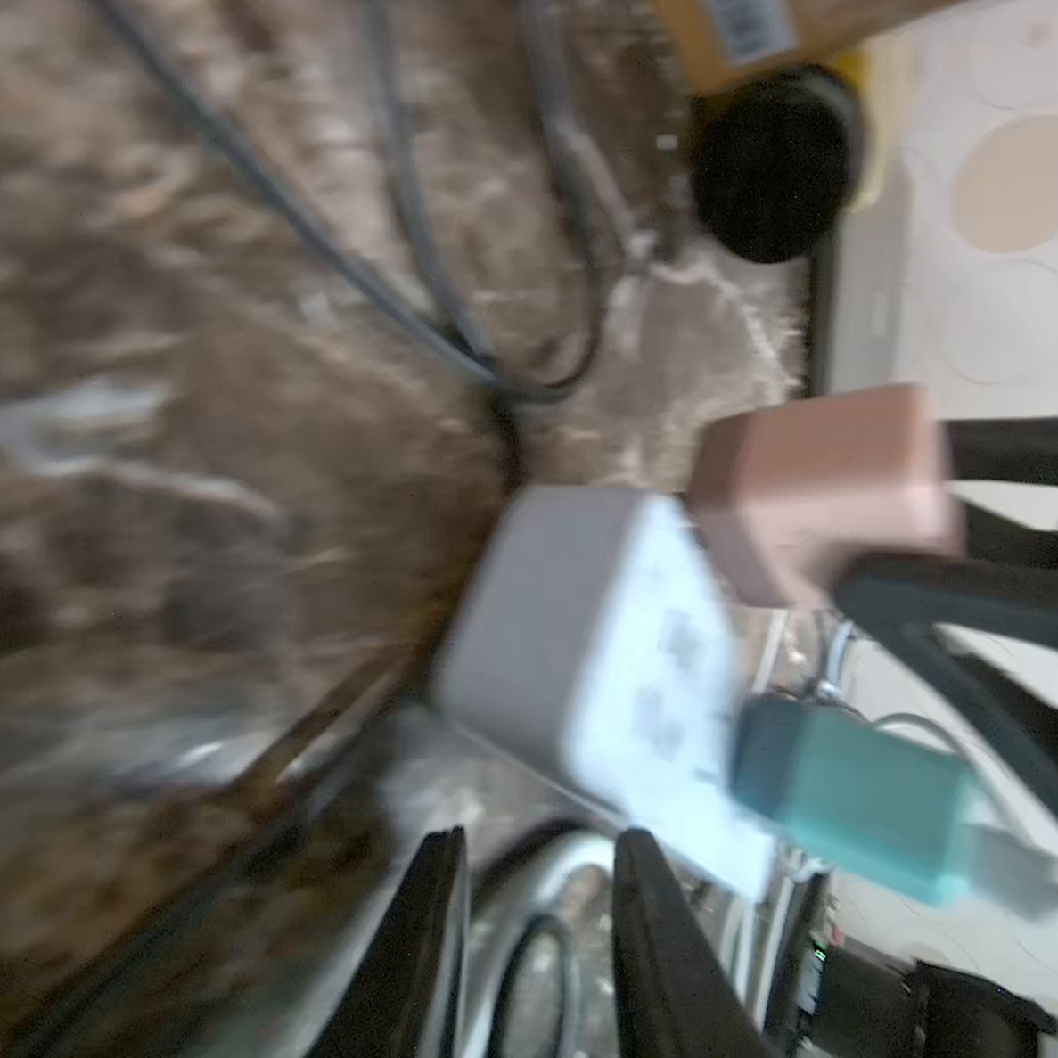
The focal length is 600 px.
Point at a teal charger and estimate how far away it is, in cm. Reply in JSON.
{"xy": [873, 799], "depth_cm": 12.4}
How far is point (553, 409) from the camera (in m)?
0.12
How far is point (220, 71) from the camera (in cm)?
6.4
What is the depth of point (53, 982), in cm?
6.0
